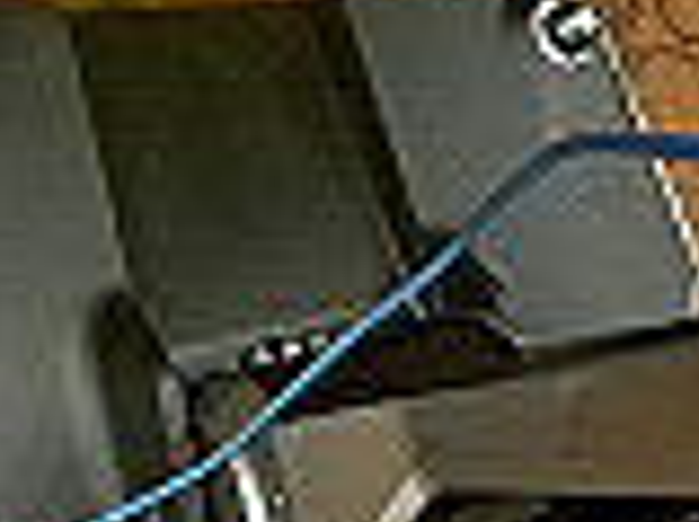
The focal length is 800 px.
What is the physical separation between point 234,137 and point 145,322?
0.506 ft

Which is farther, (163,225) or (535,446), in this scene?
(163,225)

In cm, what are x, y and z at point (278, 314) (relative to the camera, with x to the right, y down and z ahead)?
(-4.3, 3.1, 47.6)

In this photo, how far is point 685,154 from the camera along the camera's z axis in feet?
0.70

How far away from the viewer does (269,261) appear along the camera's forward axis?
0.49m

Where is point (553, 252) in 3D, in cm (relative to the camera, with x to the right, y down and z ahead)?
(13.7, -0.7, 56.4)

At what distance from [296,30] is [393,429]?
370 mm

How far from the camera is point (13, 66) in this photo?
0.42 metres

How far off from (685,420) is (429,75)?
41.8 cm

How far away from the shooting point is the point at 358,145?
54.2 cm

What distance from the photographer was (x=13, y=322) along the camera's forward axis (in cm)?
38.9

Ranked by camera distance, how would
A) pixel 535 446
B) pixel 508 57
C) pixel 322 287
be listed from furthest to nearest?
pixel 508 57 → pixel 322 287 → pixel 535 446

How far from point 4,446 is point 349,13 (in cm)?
34.7

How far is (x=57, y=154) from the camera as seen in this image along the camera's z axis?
16.49 inches

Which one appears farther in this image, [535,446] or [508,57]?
[508,57]

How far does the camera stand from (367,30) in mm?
541

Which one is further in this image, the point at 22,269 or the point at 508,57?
the point at 508,57

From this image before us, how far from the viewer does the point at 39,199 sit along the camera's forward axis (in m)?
0.41

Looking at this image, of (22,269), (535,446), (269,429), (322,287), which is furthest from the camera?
(322,287)

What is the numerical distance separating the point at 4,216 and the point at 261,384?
0.533ft

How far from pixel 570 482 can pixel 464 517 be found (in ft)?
0.32

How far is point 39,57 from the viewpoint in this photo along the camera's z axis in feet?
1.41

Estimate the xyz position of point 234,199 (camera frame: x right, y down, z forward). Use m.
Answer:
(-0.072, -0.039, 0.493)
